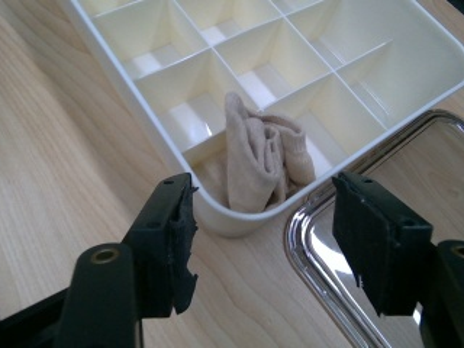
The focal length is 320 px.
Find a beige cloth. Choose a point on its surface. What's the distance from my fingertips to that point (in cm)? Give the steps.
Where the fingertips would meet: pixel (262, 192), depth: about 11.2 cm
Beige cloth: pixel (270, 168), depth: about 16.9 cm
Ahead = object depth - fingertip depth = 16.9 - 11.2 = 5.7 cm
Right of the fingertips: about 0.9 cm
Down from the fingertips: about -0.9 cm
Straight-line distance = sqrt(ahead^2 + right^2 + down^2) = sqrt(5.7^2 + 0.9^2 + (-0.9)^2) = 5.8 cm
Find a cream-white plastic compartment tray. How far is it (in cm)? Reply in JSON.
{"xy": [331, 74], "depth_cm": 21.8}
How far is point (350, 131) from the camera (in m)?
0.231
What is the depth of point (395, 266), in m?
0.071
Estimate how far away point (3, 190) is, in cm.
20.5
